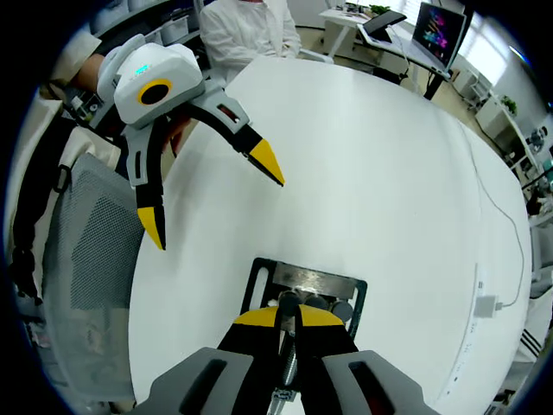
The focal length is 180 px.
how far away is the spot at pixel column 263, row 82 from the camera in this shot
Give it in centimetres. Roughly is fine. about 32 centimetres
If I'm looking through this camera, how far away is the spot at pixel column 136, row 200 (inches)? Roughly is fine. about 5 inches
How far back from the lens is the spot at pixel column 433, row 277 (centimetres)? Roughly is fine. about 19 centimetres
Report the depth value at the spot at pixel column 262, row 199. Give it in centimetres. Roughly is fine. about 23 centimetres
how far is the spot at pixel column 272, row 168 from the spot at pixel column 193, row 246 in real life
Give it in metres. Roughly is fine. about 0.14 metres
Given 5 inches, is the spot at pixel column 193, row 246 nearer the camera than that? no
